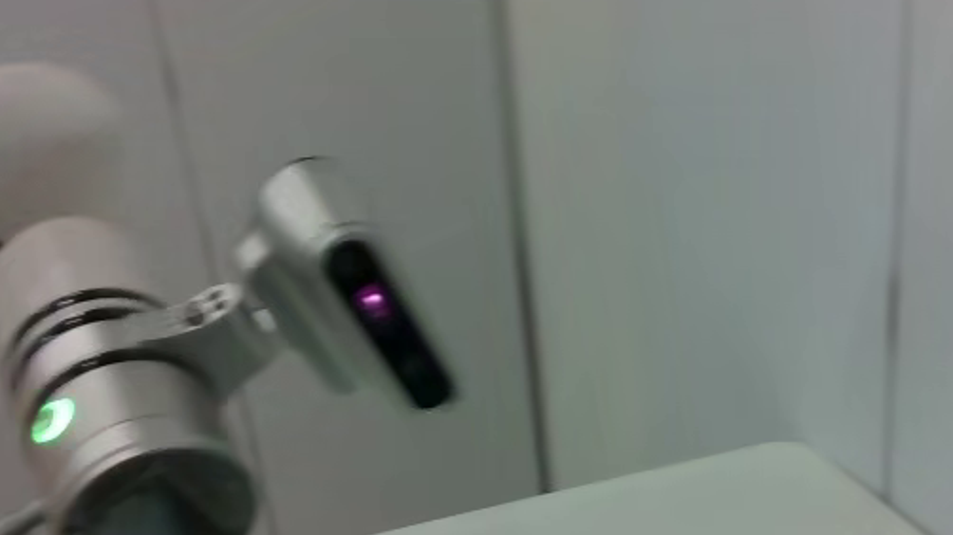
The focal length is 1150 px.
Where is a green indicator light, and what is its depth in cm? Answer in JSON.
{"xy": [54, 418], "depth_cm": 36.0}
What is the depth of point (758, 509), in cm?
74.5
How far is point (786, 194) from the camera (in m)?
0.747
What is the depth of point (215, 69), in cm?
128.2
